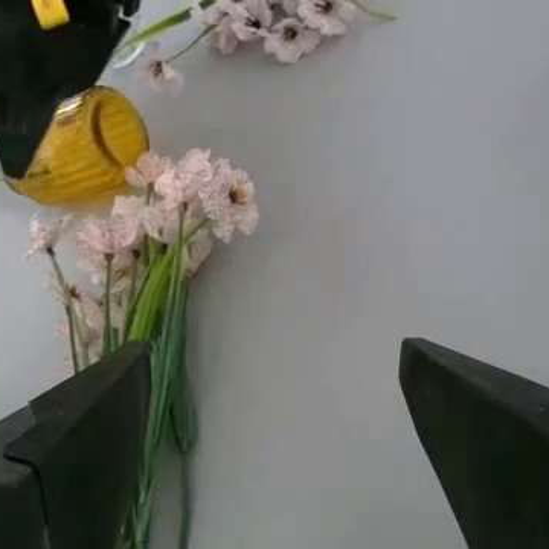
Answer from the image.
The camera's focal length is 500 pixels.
Calculate the tool-frame translation, excluding approach, that aligns the gripper with the yellow vase.
89 mm left and 33 mm up.

Work out how far left or right the pale blossom located at 292,38 is from the claw.
31 mm right, roughly.

Given the gripper's current pointing direction, how far ahead of the fingertips is the yellow vase?
208 mm in the pointing direction.

how much further does the gripper need to advance to be level with the pale blossom located at 292,38
252 mm ahead.

In the picture from the camera on the wrist, what's the up/down difference between the pale blossom located at 292,38 and the gripper's direction line?
Nudge it 93 mm up.

